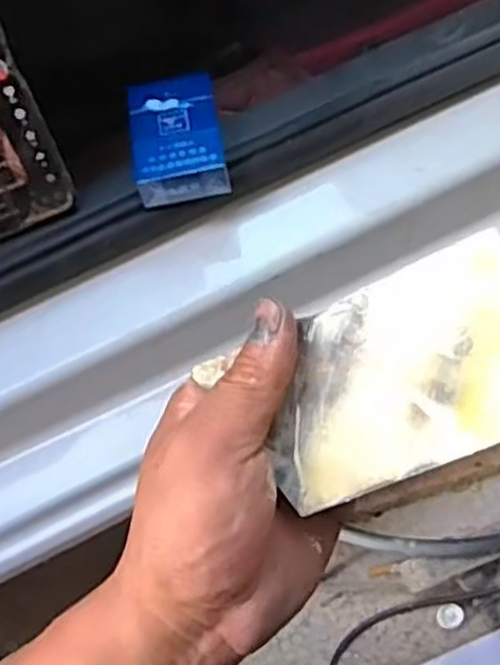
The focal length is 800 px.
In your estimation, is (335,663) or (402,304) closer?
(402,304)

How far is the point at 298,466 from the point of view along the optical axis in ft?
1.045

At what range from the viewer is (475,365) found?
29.5 cm

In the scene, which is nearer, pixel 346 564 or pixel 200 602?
pixel 200 602

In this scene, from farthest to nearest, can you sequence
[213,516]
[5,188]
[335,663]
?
[335,663], [5,188], [213,516]

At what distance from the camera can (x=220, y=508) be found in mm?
286

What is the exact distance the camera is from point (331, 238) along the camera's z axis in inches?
21.42

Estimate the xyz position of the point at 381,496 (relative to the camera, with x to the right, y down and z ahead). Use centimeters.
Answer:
(12.9, 16.1, 76.1)

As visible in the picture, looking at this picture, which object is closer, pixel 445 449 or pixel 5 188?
pixel 445 449

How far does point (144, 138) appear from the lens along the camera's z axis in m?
0.522

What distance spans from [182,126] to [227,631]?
0.330 m

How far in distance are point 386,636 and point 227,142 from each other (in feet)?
1.597

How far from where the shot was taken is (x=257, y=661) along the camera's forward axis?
0.726 m

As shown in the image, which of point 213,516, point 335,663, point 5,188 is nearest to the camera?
point 213,516

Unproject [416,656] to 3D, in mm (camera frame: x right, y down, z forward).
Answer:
(160, 311, 728)

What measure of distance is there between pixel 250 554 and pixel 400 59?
1.278 feet

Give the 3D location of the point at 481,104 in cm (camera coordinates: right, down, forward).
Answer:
(16.5, -16.0, 57.8)

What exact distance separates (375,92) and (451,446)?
321 mm

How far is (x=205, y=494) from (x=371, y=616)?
525mm

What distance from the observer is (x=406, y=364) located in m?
0.309

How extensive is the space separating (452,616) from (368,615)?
0.266ft

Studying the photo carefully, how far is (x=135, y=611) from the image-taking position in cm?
29.7

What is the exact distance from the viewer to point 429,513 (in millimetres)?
798
